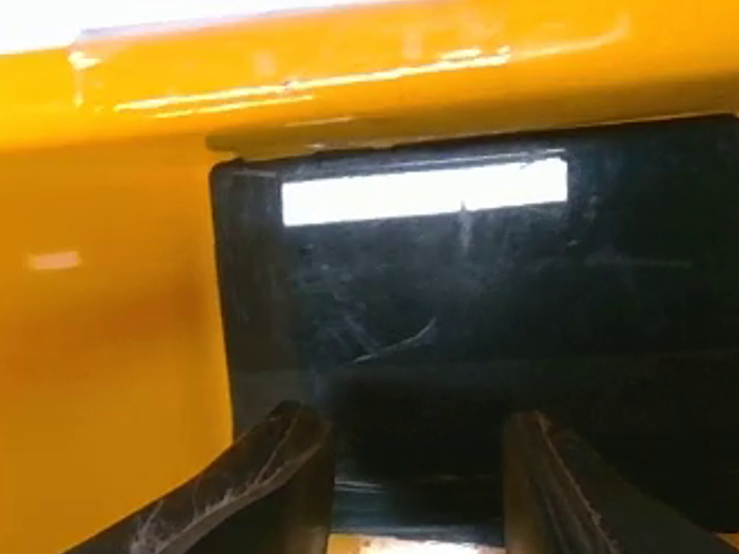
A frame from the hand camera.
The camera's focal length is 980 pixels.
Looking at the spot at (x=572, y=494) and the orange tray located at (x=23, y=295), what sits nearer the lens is the spot at (x=572, y=494).
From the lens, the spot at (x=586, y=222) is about 14.3 centimetres away.
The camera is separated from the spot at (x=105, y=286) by 13.9 centimetres.
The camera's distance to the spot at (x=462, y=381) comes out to 15.1 centimetres.
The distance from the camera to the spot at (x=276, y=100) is 9.5 centimetres.
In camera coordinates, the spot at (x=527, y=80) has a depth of 9.0 centimetres.
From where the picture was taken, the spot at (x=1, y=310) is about 12.1 centimetres away.
